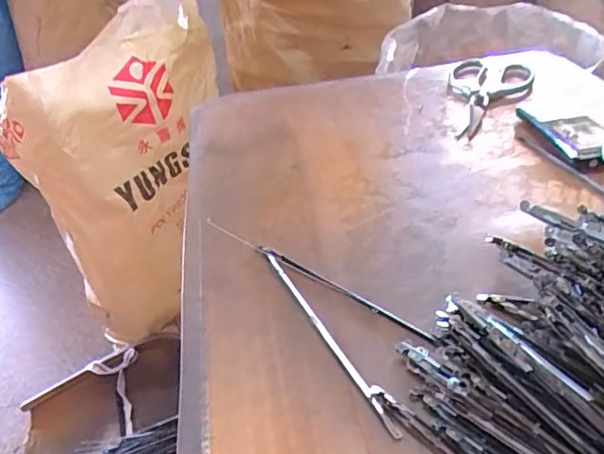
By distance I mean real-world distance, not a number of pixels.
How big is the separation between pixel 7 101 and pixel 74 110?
9.6 cm

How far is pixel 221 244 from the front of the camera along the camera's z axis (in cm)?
42.7

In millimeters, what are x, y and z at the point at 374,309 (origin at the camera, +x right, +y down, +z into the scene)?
(48, 55, 354)

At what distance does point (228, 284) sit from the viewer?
390 millimetres

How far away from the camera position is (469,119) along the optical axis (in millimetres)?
580

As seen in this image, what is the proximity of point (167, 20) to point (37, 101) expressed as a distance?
0.378m

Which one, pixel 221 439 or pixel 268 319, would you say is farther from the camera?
pixel 268 319

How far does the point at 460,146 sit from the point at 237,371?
12.91 inches

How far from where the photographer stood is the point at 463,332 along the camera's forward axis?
29.9 cm

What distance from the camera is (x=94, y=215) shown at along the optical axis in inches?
34.94

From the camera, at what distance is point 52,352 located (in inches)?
48.02

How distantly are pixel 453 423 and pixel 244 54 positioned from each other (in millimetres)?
941

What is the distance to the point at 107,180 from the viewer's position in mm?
881

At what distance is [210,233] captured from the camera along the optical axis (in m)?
0.438

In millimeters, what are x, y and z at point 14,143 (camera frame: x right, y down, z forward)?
(-453, -132, 845)

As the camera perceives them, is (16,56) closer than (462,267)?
No

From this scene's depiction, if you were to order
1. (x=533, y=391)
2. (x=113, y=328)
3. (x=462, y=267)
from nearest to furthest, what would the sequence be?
(x=533, y=391)
(x=462, y=267)
(x=113, y=328)

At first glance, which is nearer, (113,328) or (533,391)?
(533,391)

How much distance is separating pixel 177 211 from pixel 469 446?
2.610 feet

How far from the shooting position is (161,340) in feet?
3.402

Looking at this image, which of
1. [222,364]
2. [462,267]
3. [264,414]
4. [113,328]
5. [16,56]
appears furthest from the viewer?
[16,56]

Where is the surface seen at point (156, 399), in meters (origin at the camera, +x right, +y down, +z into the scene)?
(-0.278, 0.331, 1.029)

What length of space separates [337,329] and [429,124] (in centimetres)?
31.7
